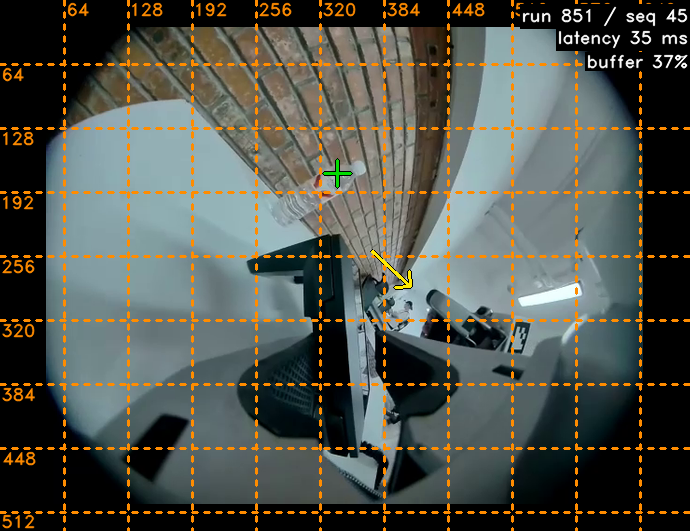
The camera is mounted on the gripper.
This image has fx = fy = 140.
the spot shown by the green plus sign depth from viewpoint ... 0.263 metres
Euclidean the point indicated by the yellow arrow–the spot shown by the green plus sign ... 3.660 metres
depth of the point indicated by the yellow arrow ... 3.427 metres
